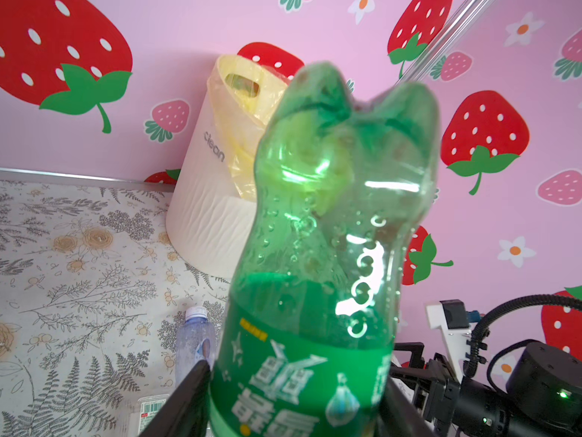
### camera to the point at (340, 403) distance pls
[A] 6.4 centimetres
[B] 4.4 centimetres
A

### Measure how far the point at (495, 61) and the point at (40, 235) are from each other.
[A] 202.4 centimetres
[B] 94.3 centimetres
B

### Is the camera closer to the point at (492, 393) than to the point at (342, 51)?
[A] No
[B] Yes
B

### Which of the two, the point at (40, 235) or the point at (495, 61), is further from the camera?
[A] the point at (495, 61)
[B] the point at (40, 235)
A

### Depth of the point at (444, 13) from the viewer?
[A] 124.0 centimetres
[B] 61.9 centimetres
B

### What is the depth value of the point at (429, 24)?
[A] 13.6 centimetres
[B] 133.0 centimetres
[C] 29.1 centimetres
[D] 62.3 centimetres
D

